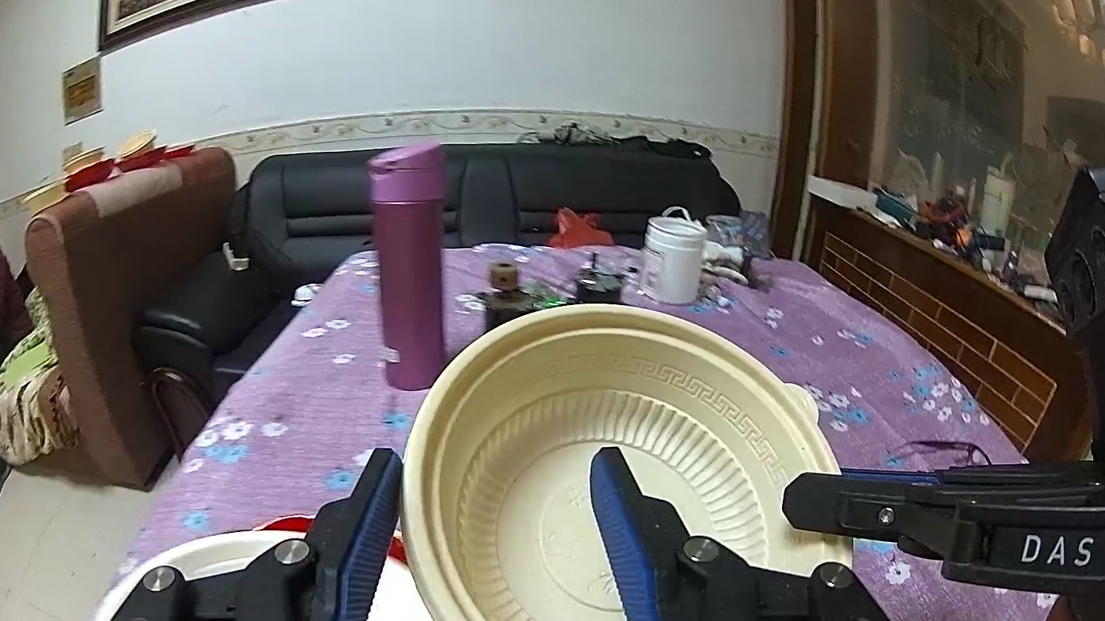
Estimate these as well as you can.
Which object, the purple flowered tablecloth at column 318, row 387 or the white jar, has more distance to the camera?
The white jar is farther.
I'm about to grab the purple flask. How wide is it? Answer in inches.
About 2.2 in.
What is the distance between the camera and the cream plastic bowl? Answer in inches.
Its depth is about 6.9 in.
